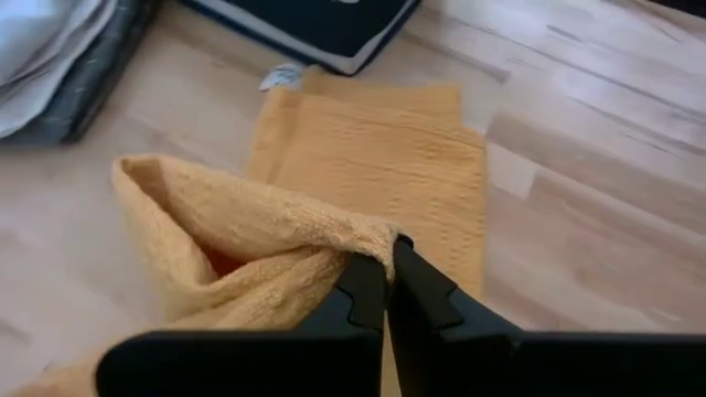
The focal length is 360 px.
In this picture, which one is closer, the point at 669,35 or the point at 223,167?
the point at 223,167

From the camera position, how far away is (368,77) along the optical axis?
34.5 centimetres

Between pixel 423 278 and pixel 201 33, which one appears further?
pixel 201 33

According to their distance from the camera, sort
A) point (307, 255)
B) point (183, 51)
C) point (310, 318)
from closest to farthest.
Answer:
1. point (310, 318)
2. point (307, 255)
3. point (183, 51)

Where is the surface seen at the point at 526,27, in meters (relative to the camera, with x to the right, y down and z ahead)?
(0.191, -0.187, 0.384)

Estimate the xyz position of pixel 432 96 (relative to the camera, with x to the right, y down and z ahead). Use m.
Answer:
(0.077, -0.097, 0.334)

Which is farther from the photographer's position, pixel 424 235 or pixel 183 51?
pixel 183 51

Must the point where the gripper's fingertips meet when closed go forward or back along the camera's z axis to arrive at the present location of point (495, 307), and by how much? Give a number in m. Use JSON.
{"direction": "forward", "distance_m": 0.148}

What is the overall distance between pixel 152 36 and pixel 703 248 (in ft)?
1.74

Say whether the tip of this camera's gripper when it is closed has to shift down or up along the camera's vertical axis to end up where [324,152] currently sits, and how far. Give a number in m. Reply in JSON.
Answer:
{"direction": "up", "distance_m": 0.058}

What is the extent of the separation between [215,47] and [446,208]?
0.900ft

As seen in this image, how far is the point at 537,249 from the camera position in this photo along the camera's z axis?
279mm

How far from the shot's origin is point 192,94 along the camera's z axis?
0.33m

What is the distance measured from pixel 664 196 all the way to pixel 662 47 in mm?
189

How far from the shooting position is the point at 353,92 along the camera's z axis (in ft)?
1.10

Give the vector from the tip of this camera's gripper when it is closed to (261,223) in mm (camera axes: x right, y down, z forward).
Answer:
(-41, -10, 11)

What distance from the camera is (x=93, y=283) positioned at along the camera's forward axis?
253mm

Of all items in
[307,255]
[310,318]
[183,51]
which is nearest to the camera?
[310,318]

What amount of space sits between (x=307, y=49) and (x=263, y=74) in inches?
1.95

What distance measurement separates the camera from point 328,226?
10.7 centimetres

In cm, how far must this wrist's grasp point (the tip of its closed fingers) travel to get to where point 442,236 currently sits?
17.3

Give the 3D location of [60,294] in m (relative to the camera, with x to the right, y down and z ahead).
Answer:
(-0.205, 0.068, 0.249)

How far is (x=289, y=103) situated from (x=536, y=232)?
0.770 ft

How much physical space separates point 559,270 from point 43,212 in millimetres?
404

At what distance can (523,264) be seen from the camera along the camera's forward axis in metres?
0.27

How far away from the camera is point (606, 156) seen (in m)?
0.32

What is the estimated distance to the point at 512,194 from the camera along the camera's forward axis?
296 millimetres
